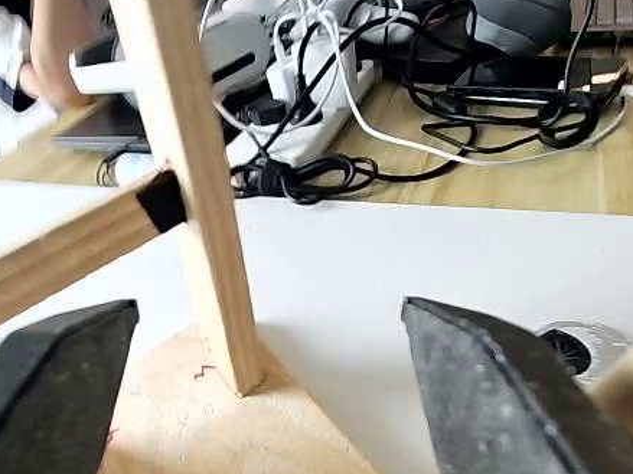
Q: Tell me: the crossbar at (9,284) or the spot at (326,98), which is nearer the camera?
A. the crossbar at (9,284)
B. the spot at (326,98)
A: A.
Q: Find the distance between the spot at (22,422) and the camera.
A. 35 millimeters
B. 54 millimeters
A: B.
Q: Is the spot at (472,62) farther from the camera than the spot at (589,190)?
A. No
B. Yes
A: B.
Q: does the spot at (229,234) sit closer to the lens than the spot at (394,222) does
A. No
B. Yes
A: B.
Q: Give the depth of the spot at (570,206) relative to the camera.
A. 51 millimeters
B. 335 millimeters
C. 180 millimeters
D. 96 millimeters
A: B.
